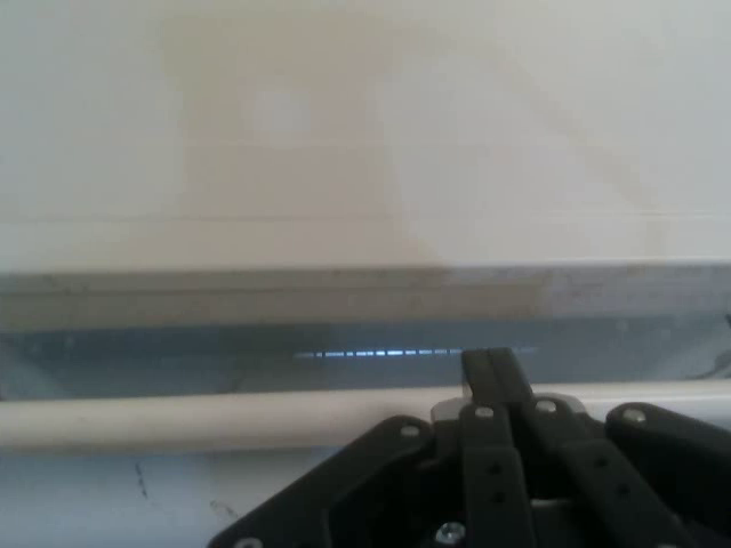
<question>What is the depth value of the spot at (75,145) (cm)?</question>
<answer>26.9 centimetres</answer>
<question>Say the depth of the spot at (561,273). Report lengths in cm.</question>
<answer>26.6 centimetres</answer>
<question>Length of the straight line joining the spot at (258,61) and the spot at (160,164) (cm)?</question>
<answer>6.3 centimetres</answer>
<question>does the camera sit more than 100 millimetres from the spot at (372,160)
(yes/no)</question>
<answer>yes</answer>
